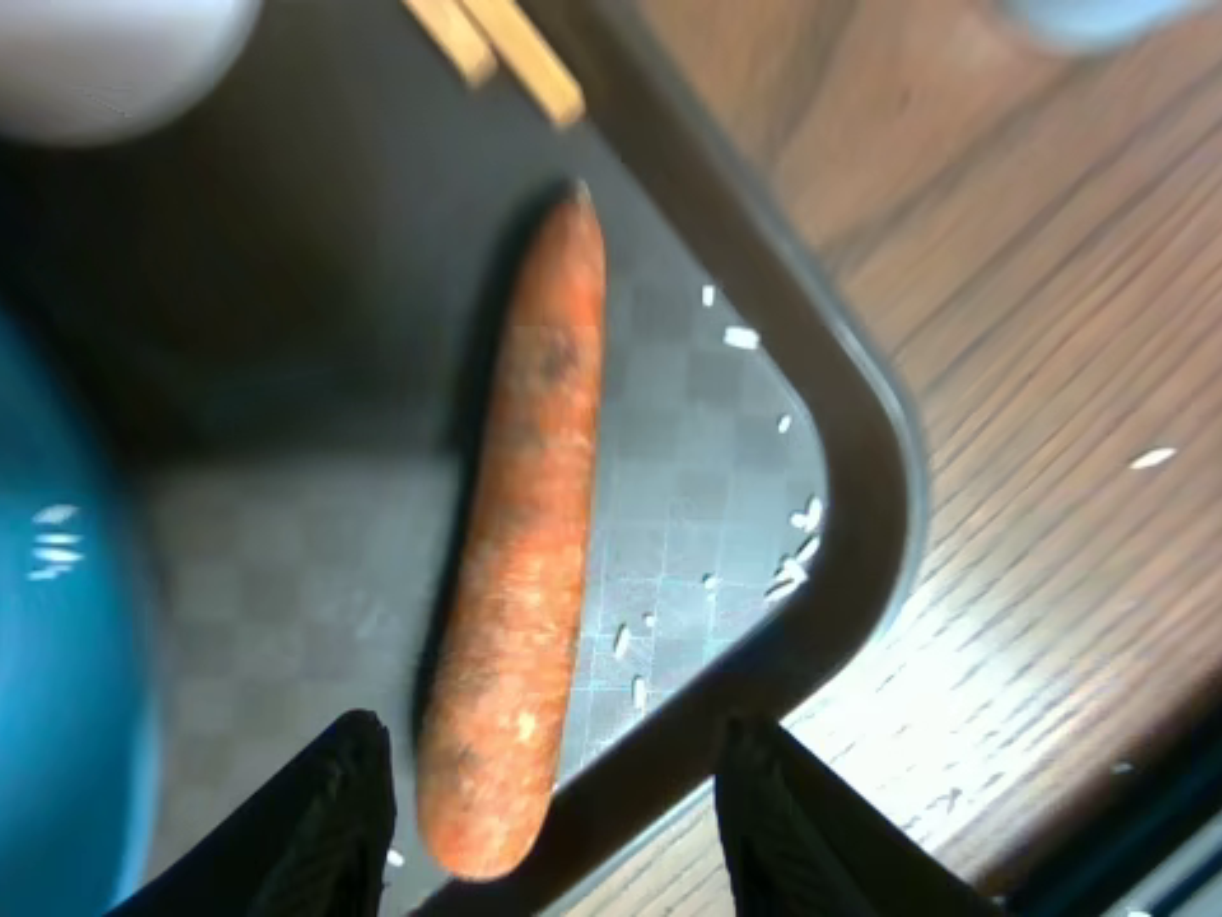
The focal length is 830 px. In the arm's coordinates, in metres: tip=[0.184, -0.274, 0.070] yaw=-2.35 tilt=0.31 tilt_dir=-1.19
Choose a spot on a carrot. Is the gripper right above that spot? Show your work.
Carrot: pixel (497, 704)
Where the gripper would land: (502, 595)
Error right in the picture ≈ 0.000 m
Error up in the picture ≈ -0.020 m
Picture right, in the arm's axes = (cos(yaw), sin(yaw)) = (cos(-2.35), sin(-2.35)) = (-0.703, -0.711)
Picture up, in the arm's axes = (-sin(yaw), cos(yaw)) = (0.711, -0.703)
Move = error right × picture right + error up × picture up = 0.000 × (-0.703, -0.711) + (-0.020) × (0.711, -0.703) = (-0.014, 0.014) m
Target = tip + move = (0.184, -0.274) + (-0.014, 0.014) = (0.170, -0.260) m
Length of the move = √((-0.014)² + 0.014²) = 0.01980 m
Lined up (within 0.02 m)? 0.01980 < 0.02, so yes
